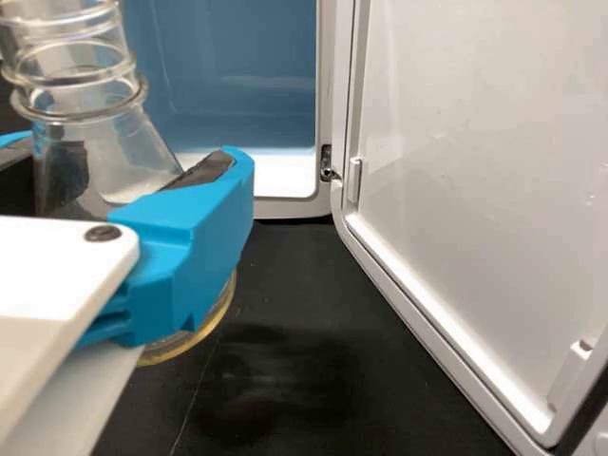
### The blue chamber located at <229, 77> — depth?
0.524 m

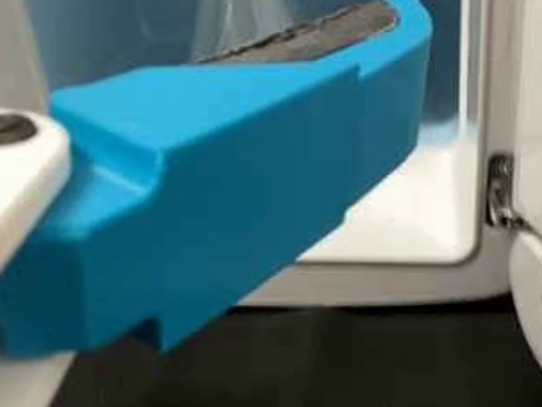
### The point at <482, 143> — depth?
0.284 m

